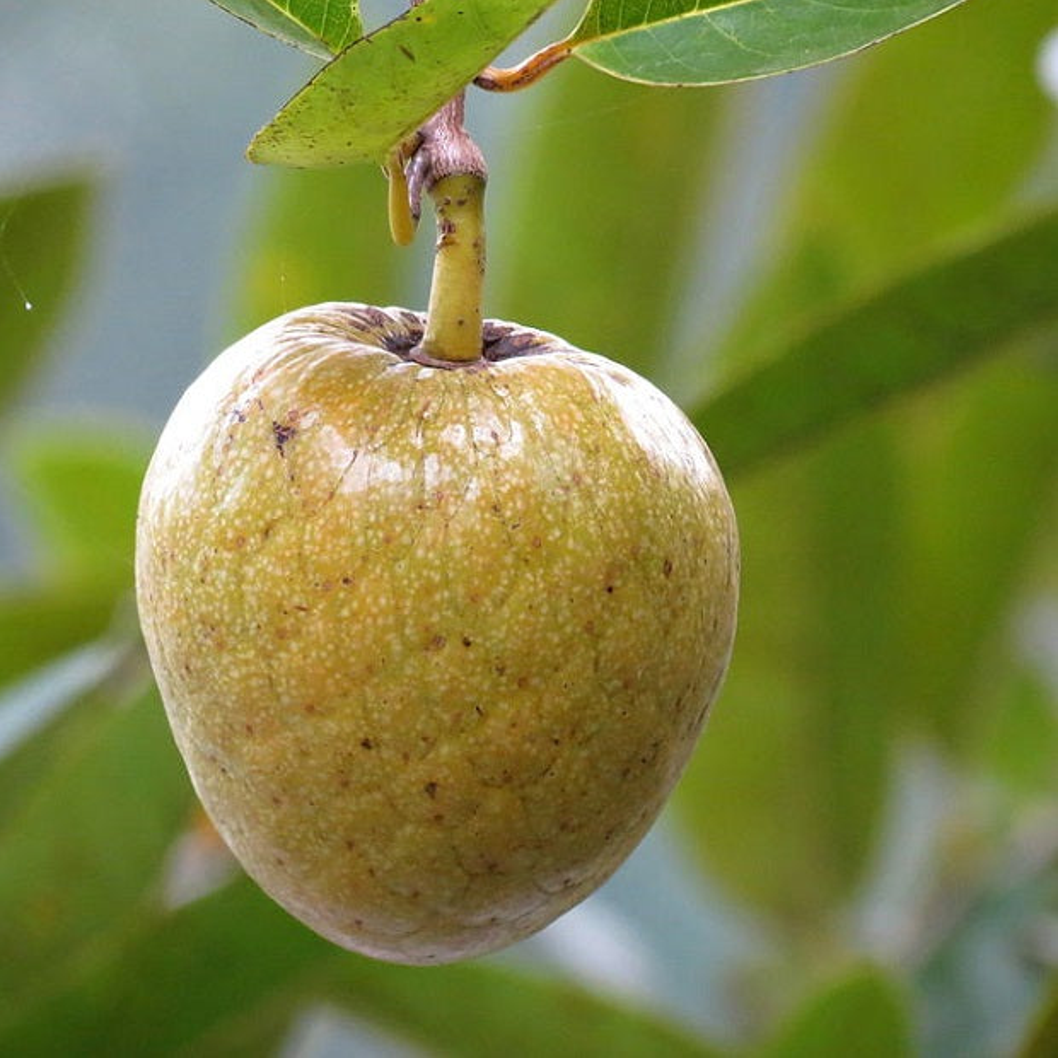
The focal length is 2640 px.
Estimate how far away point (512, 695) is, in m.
0.360
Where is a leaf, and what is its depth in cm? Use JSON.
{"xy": [463, 17], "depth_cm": 32.6}
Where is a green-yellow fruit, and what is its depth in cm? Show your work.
Location: (434, 622)
Opposite edges: (377, 309), (490, 949)
Size in the image = sqrt((490 - 377)**2 + (949 - 309)**2) = 650 px
Physical size ~ 9.0 cm
Depth = focal length * physical size / size in the image = 2640 * 9.0 / 650 = 36.6 cm
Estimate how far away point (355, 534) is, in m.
0.358
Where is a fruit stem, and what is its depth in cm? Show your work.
Location: (456, 273)
Opposite edges: (449, 366), (465, 174)
Size in the image = sqrt((465 - 449)**2 + (366 - 174)**2) = 193 px
Physical size ~ 2.8 cm
Depth = focal length * physical size / size in the image = 2640 * 2.8 / 193 = 38.3 cm
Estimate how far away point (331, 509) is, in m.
0.360
